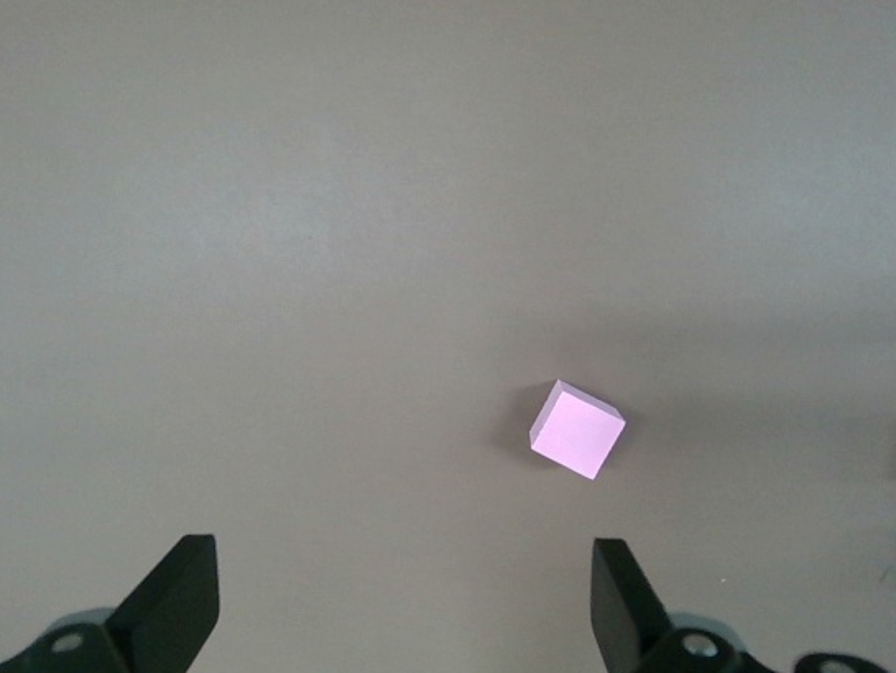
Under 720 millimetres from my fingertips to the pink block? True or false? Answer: True.
